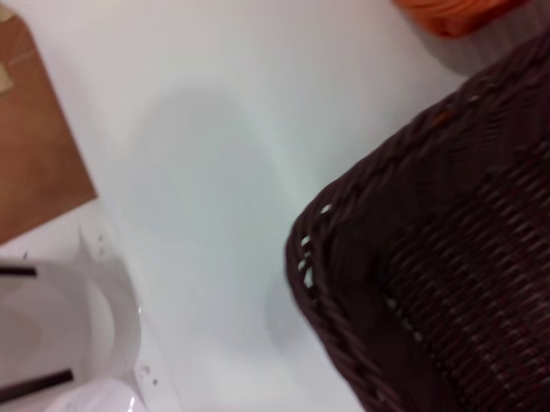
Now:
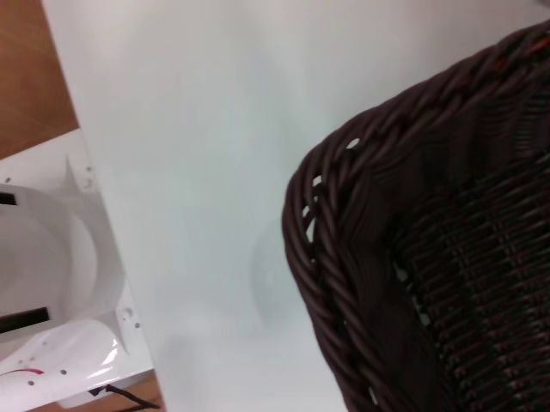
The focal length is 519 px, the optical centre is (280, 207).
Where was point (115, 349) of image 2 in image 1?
[133, 408]
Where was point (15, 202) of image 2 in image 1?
[35, 275]
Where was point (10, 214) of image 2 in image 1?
[30, 286]
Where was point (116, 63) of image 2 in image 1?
[127, 147]
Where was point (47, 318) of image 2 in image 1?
[71, 379]
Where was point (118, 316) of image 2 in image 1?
[136, 374]
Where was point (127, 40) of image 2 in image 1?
[134, 129]
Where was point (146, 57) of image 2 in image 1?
[150, 140]
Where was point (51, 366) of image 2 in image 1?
out of view
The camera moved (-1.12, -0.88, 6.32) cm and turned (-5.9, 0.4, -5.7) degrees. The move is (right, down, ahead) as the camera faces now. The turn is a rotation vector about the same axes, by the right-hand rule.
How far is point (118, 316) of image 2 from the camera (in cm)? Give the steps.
Match in image 1: (136, 374)
Lens distortion: small
Corrected for the turn = (136, 374) rotated by (5.9, -0.4, 5.7) degrees = (123, 302)
Disparity in y = 302 - 316 = -14 px
Pixels from centre = 302 - 207 = 95 px
Depth = (focal length · move down - pixels from centre · move ahead) / disparity = (519 · (-0.88) - 95 · 6.32) / (-14) = (-456.72 - 600.4) / (-14) = -1057.12 / (-14) = 75.5 cm
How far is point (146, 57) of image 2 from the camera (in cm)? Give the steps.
Match in image 1: (150, 140)
Lens distortion: small
Corrected for the turn = (150, 140) rotated by (5.9, -0.4, 5.7) degrees = (154, 71)
Disparity in y = 71 - 57 = 14 px
Pixels from centre = 71 - 207 = -136 px
Depth = (focal length · move down - pixels from centre · move ahead) / disparity = (519 · (-0.88) - (-136) · 6.32) / 14 = (-456.72 - (-859.52)) / 14 = 402.8 / 14 = 28.8 cm
